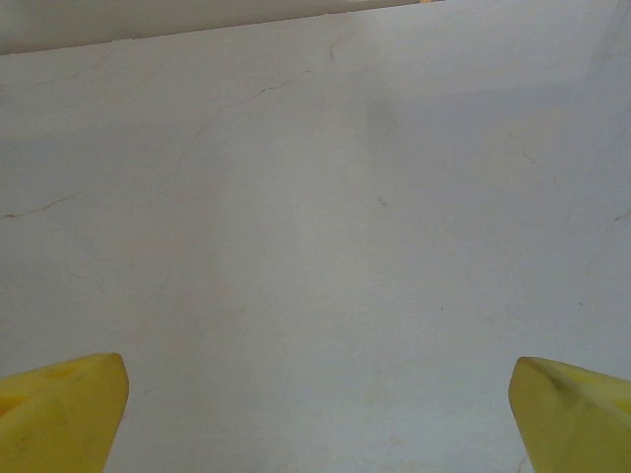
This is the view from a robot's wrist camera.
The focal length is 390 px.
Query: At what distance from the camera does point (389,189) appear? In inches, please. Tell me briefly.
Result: The camera sees point (389,189) at a depth of 8.5 in.
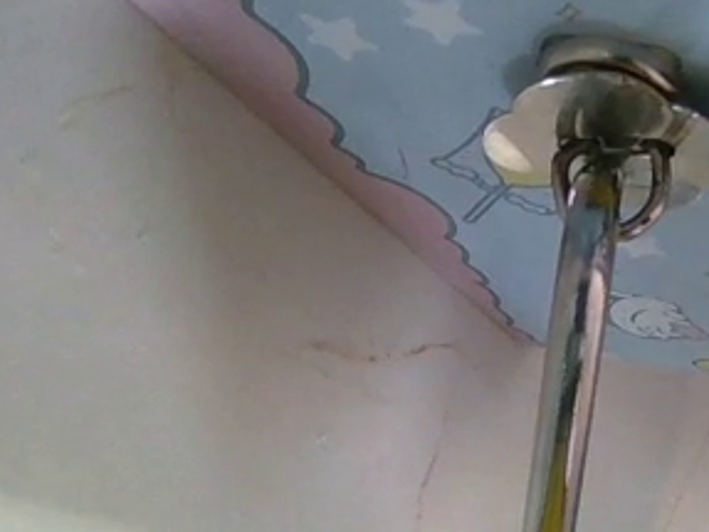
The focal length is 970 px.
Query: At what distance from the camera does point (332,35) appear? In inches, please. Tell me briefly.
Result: The camera sees point (332,35) at a depth of 3.4 in.
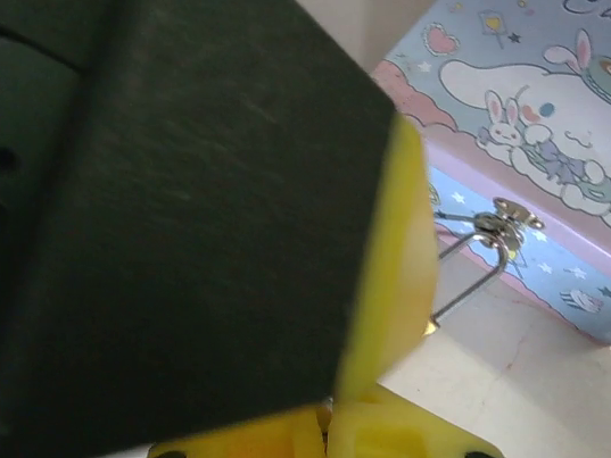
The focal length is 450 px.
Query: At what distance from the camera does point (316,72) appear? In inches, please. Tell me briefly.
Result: The camera sees point (316,72) at a depth of 2.1 in.
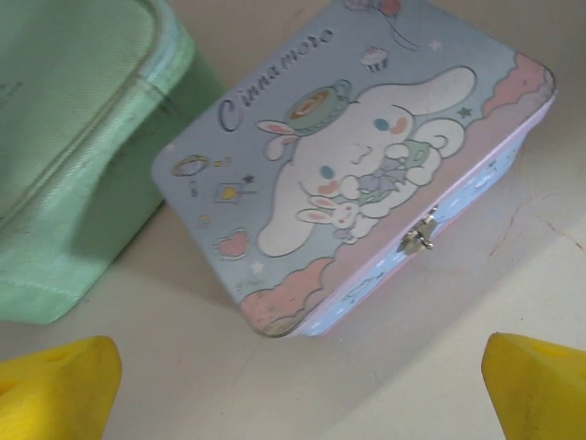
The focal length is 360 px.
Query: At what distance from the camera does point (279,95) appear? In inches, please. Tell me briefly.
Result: The camera sees point (279,95) at a depth of 7.7 in.
